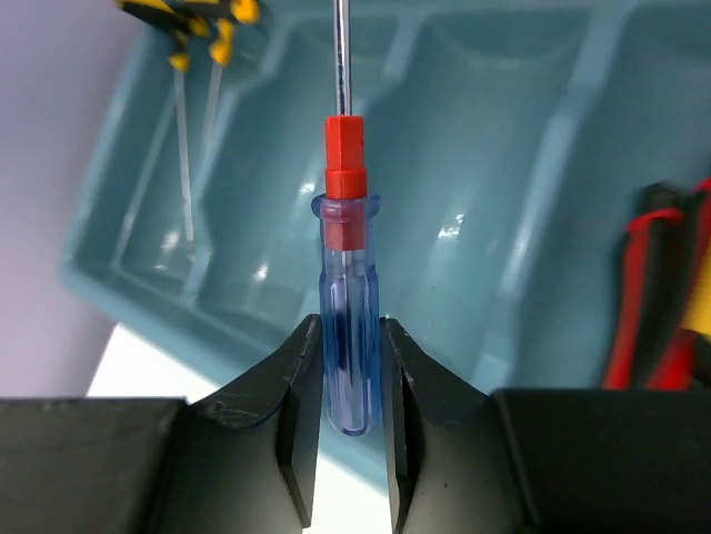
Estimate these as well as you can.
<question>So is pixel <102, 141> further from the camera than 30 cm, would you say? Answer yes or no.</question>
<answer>Yes.</answer>
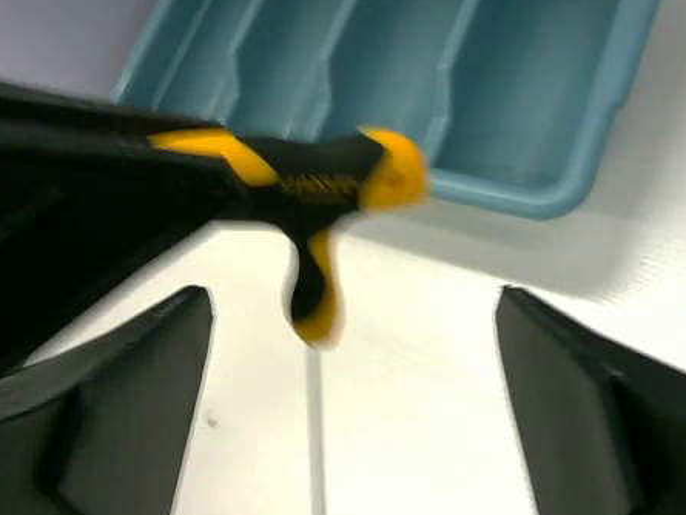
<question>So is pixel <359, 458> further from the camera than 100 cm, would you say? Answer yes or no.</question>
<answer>No.</answer>
